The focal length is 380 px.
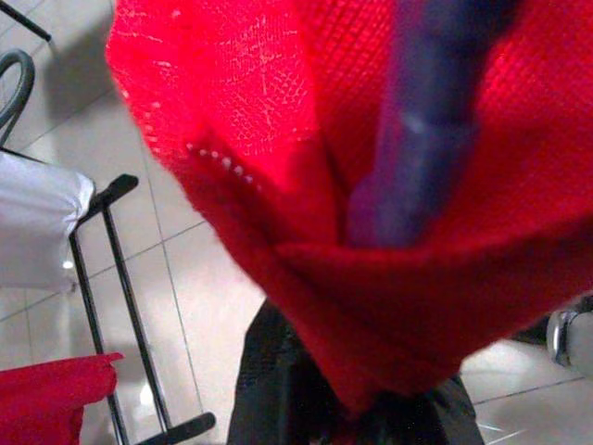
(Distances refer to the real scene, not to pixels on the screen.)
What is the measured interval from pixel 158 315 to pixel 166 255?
14.5 centimetres

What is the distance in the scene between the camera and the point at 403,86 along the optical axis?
0.194ft

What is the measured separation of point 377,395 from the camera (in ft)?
0.19

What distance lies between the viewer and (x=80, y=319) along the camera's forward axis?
37.49 inches

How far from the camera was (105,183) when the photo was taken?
0.99 meters

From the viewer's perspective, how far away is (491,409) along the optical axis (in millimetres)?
640

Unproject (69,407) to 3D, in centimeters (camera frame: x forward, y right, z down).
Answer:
(69.6, -43.1, 35.0)

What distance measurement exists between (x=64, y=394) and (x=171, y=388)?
9.52 inches

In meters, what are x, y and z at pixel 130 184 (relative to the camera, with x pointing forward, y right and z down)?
(0.955, -0.431, -0.095)

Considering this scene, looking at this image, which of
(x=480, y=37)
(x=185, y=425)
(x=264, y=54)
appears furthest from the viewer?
(x=185, y=425)

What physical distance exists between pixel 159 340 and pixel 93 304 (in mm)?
218

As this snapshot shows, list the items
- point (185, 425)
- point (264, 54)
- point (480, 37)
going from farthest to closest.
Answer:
point (185, 425), point (264, 54), point (480, 37)

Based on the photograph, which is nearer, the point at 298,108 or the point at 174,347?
the point at 298,108

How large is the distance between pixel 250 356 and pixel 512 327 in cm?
4.5

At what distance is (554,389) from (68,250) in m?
1.12

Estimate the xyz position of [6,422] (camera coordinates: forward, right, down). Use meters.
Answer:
(0.601, -0.472, 0.325)

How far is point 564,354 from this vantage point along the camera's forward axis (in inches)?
16.01

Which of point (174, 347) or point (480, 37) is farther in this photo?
point (174, 347)

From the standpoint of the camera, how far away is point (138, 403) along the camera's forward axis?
880 millimetres

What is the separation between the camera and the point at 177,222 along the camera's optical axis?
90.4 cm

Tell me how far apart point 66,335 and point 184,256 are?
403mm

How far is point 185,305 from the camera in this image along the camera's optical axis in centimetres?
87.3
